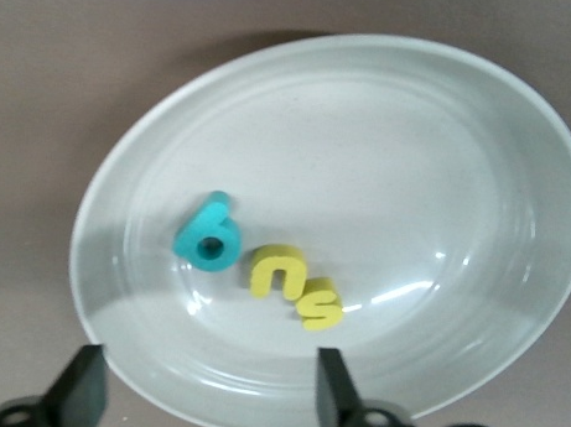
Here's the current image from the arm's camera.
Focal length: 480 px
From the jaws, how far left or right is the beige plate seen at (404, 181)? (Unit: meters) It's 0.074 meters right.
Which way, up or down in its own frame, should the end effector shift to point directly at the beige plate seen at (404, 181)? For pointing at the beige plate seen at (404, 181), the required vertical shift in the gripper frame is up.
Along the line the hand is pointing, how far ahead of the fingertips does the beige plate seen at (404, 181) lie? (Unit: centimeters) The beige plate seen at (404, 181) is 3.2 centimeters ahead.
